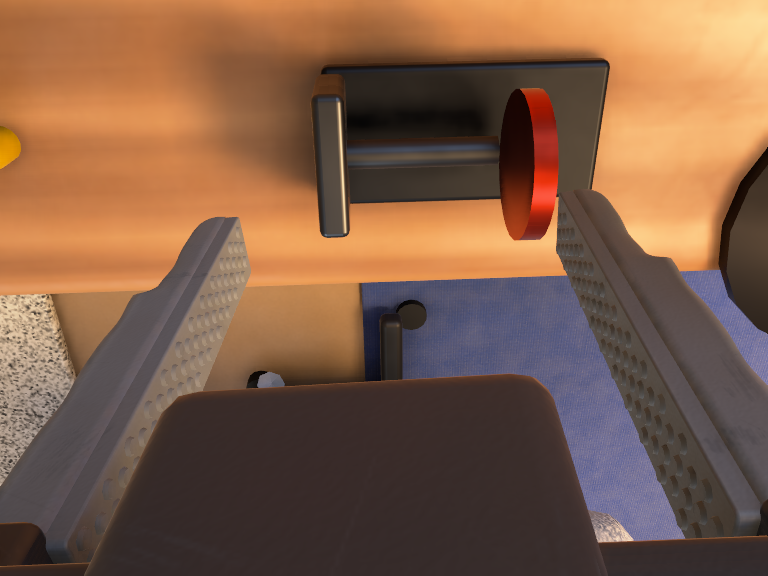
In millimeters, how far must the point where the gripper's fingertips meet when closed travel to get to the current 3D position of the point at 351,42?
132

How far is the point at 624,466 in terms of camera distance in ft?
4.607

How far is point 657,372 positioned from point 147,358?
0.279 feet

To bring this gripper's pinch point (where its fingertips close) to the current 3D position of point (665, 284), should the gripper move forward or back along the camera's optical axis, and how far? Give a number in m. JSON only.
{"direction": "back", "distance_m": 0.050}

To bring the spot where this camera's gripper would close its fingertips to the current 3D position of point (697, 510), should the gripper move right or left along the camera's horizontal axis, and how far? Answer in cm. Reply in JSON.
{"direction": "right", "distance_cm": 3.7}

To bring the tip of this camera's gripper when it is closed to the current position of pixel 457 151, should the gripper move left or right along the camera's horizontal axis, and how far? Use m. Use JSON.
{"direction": "right", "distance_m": 0.025}

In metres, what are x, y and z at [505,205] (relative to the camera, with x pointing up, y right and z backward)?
(0.033, 0.049, -0.260)

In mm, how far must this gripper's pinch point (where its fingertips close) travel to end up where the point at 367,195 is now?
123

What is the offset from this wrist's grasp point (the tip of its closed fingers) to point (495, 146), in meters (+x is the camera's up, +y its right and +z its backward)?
(0.041, 0.040, -0.086)

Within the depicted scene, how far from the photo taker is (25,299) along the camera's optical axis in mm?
1123

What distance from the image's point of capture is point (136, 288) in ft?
1.051

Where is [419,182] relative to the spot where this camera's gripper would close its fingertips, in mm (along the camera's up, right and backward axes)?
(33, 12, -118)

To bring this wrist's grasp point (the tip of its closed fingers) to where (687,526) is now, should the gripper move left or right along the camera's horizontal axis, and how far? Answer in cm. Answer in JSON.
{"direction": "right", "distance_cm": 3.9}

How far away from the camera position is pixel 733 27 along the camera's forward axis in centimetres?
26.9

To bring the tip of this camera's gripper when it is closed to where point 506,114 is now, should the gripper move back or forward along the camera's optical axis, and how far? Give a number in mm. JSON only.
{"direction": "forward", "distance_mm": 85}

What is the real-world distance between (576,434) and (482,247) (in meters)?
1.145

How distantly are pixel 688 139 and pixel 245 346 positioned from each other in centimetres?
102.8

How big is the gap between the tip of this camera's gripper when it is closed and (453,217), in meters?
0.142

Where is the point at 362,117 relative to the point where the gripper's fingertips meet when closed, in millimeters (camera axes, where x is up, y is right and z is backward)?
(57, -13, -103)

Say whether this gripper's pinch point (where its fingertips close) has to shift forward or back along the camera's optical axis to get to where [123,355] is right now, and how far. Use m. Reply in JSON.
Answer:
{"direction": "back", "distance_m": 0.054}
